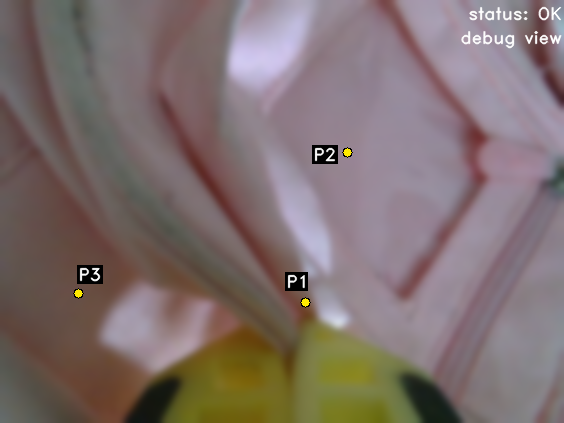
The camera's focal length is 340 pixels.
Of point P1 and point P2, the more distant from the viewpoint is point P2.
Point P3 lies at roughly 9.1 cm from the camera.
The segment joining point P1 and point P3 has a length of 6.1 cm.
